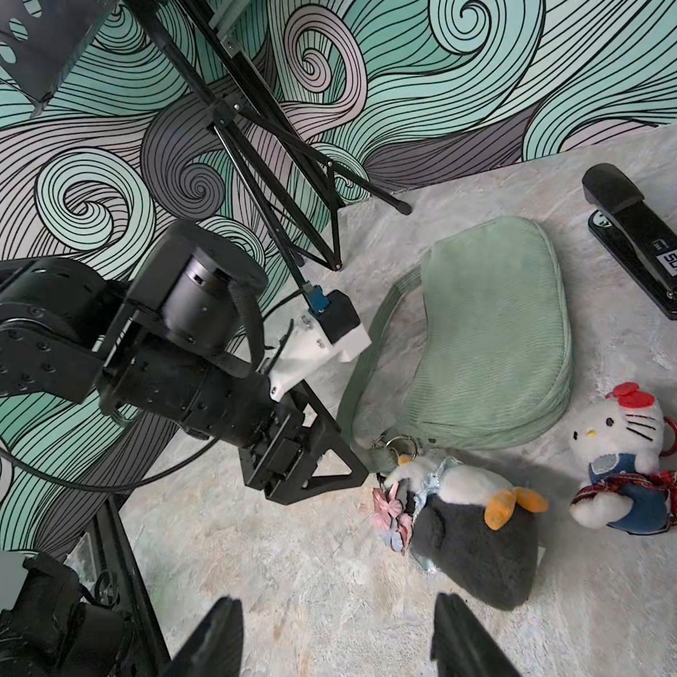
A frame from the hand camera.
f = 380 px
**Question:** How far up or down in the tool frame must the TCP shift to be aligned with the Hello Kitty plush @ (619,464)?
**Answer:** down by 8.1 cm

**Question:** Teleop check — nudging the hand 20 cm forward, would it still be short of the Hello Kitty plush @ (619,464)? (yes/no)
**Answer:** no

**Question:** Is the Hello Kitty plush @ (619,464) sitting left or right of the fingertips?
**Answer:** right

